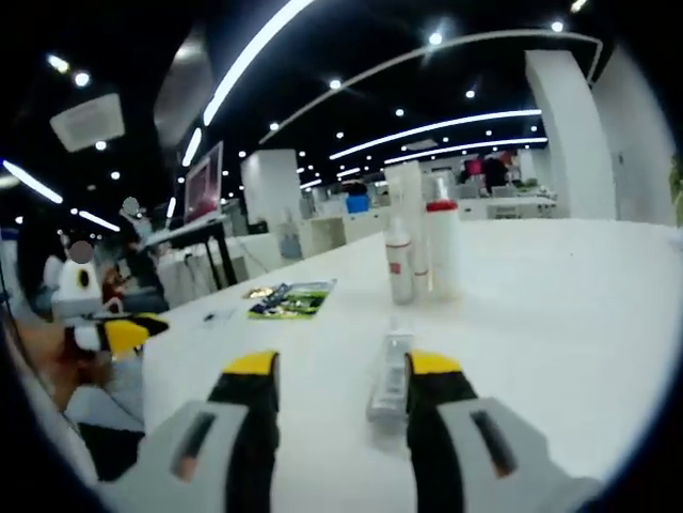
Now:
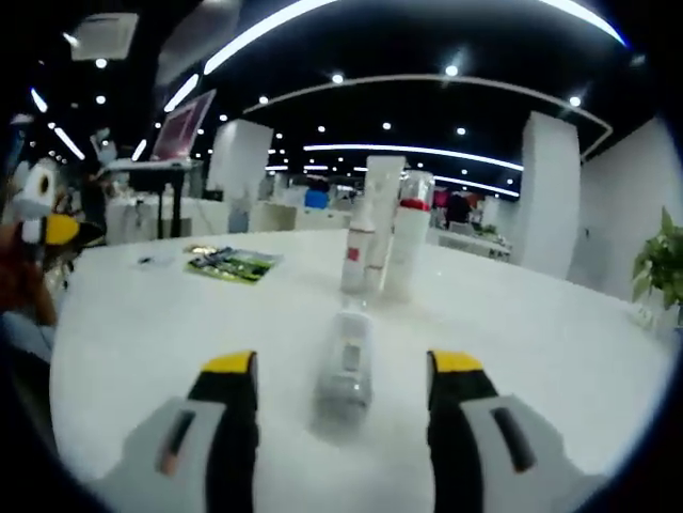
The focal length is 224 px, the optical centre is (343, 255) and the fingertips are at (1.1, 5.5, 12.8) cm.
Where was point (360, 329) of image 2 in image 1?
[404, 347]
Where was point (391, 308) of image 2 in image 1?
[442, 309]
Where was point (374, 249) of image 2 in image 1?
[414, 258]
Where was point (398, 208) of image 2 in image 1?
[426, 214]
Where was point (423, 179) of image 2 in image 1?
[440, 177]
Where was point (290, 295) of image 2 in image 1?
[347, 321]
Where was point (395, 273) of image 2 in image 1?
[439, 274]
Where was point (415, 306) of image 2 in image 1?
[465, 301]
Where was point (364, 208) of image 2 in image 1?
[394, 223]
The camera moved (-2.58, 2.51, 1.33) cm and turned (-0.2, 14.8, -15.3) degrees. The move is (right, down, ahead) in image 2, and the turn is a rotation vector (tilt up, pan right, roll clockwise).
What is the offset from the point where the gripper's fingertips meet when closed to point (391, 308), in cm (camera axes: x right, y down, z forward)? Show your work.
Same point in image 1: (442, 309)
Lens distortion: too large to triangulate
Estimated depth ≈ 26.8 cm
Right of the camera ≈ 6.0 cm
Down from the camera ≈ 6.6 cm
Offset = (right, down, depth) − fingertips = (6.0, 6.6, 26.8) − (1.1, 5.5, 12.8) = (4.9, 1.1, 14.0) cm
Between the fingers? no
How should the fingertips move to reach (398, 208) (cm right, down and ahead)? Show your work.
Same point in image 1: (426, 214)
Lens distortion: too large to triangulate
Estimated depth ≈ 26.5 cm
Right of the camera ≈ 6.8 cm
Down from the camera ≈ -5.7 cm
Offset = (right, down, depth) − fingertips = (6.8, -5.7, 26.5) − (1.1, 5.5, 12.8) = (5.7, -11.2, 13.7) cm
Between the fingers? no
